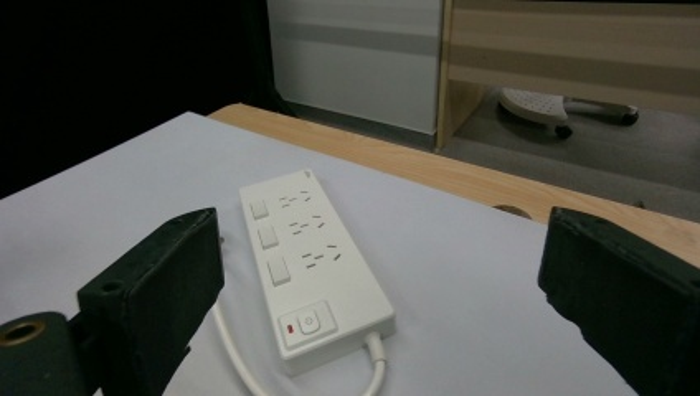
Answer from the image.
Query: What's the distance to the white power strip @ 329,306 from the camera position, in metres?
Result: Roughly 0.266 metres.
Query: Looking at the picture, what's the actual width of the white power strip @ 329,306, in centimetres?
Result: I'd put it at 8.4 centimetres.
